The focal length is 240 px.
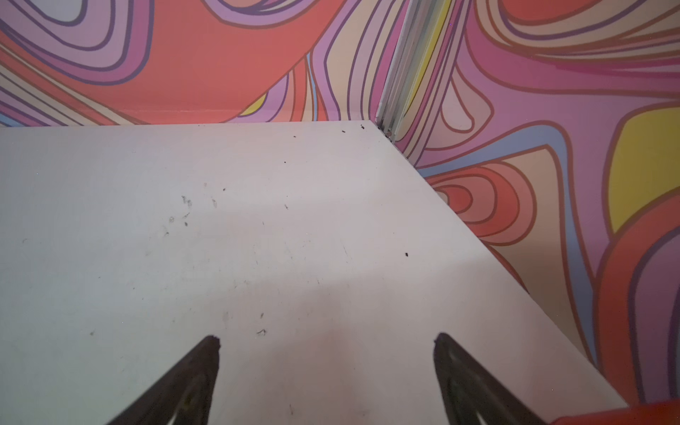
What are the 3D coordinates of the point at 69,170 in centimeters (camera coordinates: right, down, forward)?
(-27.3, -4.1, 25.0)

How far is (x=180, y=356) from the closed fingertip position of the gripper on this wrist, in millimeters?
123

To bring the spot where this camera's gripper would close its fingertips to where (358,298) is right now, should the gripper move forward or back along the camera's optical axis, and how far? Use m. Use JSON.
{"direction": "forward", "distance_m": 0.112}

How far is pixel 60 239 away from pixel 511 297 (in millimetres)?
414

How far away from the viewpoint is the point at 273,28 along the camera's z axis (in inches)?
13.33

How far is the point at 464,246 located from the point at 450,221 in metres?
0.038

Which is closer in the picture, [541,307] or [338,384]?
[338,384]

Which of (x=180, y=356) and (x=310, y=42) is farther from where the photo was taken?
(x=310, y=42)

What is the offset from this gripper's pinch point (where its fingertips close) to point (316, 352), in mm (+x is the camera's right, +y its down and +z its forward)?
(-10, 44, 78)

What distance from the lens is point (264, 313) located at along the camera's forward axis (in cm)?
18.5

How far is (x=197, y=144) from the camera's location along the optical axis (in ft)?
1.052

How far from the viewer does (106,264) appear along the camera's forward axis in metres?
0.190

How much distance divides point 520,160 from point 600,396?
200 millimetres

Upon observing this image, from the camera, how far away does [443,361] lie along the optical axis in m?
0.092

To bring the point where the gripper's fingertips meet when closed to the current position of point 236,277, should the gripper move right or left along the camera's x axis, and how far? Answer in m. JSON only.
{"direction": "left", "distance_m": 0.079}

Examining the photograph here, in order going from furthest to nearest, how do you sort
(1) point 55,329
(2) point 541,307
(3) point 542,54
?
1. (2) point 541,307
2. (3) point 542,54
3. (1) point 55,329

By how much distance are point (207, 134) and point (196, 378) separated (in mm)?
335

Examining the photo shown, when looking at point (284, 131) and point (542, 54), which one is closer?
point (542, 54)

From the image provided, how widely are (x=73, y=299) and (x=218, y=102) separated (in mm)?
301

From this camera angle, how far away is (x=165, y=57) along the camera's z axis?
0.319 meters

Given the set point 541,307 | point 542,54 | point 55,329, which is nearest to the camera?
point 55,329

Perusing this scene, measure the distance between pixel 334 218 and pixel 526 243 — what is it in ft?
0.694

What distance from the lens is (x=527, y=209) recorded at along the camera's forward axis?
10.06 inches

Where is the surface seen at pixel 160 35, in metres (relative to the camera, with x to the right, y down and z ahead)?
(-0.215, -0.211, 0.304)

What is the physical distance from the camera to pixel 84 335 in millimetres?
156

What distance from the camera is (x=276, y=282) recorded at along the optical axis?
0.671 feet

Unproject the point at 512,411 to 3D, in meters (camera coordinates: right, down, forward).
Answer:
(0.048, 0.048, 0.062)
